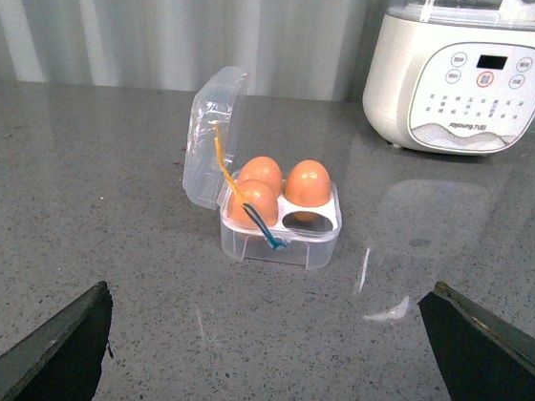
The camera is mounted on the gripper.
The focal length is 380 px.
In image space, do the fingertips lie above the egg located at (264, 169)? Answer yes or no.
no

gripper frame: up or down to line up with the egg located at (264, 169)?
down

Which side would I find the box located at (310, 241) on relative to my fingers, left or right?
right

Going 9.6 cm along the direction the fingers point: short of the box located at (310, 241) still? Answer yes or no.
yes

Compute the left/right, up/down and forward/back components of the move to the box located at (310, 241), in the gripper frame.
right by 5.2 cm; down by 9.3 cm; forward by 16.5 cm

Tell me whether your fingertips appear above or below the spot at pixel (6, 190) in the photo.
below

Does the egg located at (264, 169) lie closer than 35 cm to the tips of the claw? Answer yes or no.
yes

